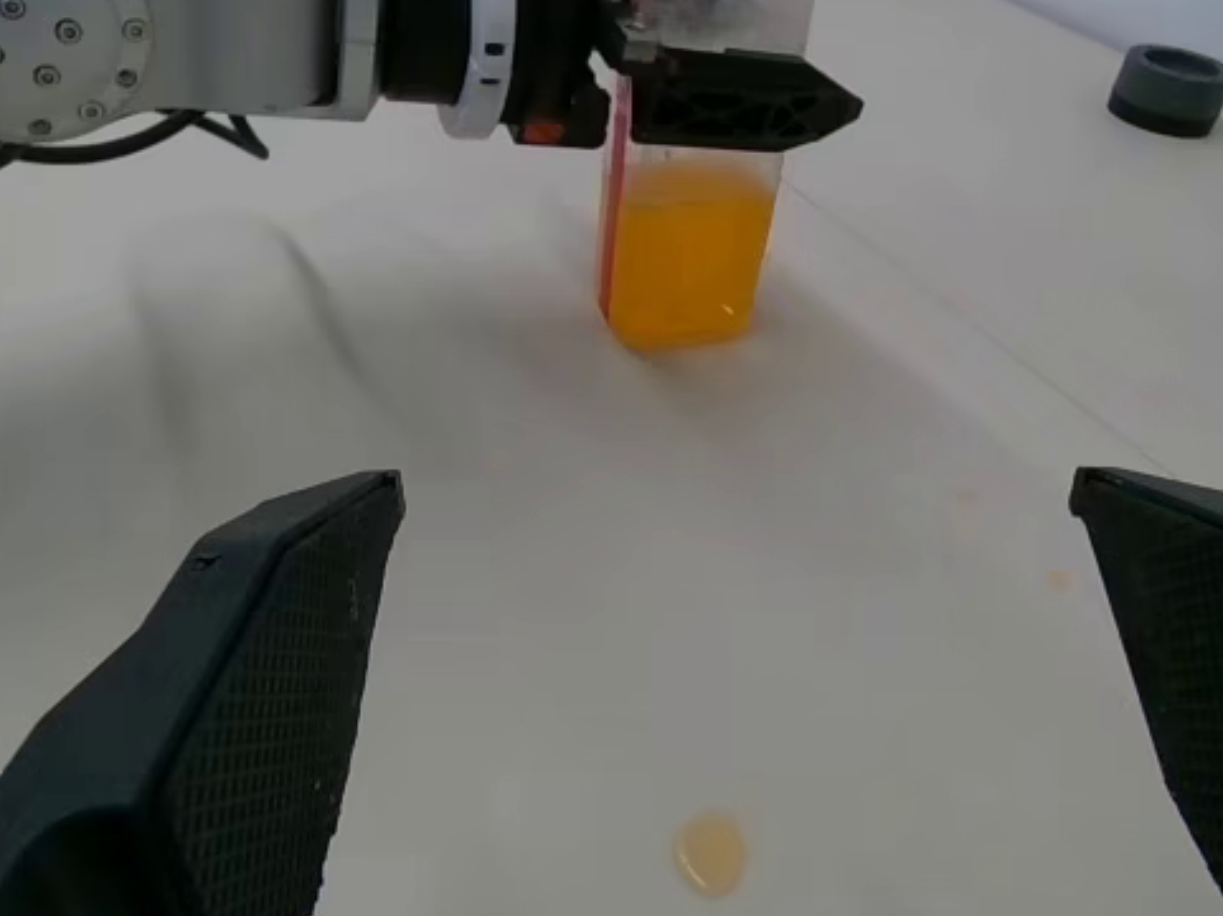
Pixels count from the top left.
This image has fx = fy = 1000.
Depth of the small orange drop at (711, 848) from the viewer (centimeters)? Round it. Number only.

22

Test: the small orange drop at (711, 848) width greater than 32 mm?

no

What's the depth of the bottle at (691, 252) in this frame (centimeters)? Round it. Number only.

34

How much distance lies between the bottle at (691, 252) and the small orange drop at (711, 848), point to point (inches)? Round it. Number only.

8

